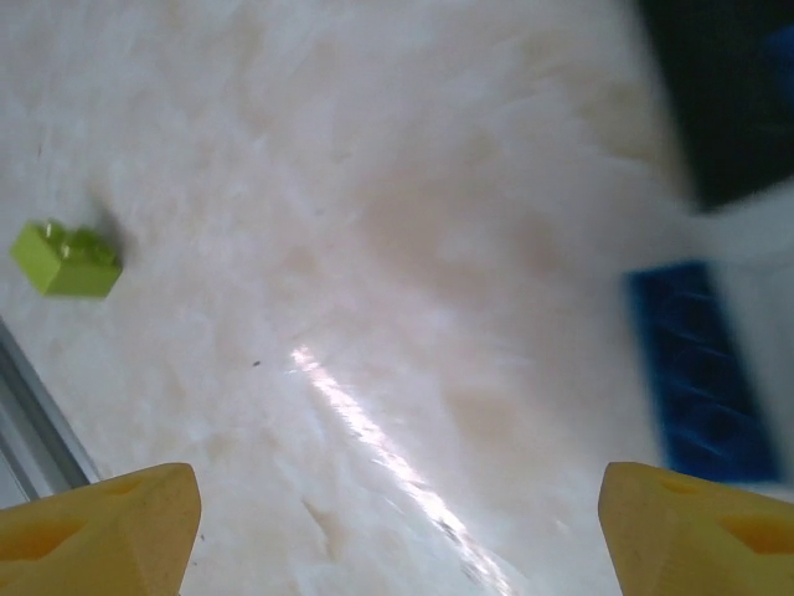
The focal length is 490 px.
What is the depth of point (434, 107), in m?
0.189
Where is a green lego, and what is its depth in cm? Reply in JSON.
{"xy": [66, 258], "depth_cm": 21.9}
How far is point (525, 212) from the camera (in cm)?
17.6
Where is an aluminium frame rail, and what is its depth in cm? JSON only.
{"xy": [36, 428], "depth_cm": 26.3}
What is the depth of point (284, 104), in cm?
21.3
